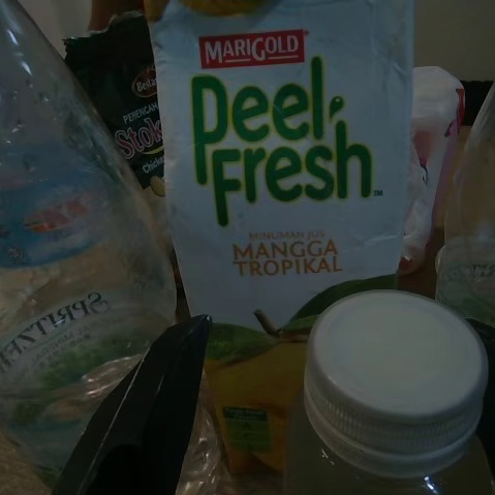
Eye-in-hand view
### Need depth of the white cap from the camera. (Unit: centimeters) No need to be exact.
It's about 8 centimeters away.

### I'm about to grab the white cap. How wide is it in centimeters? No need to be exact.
The white cap: about 3 centimeters.

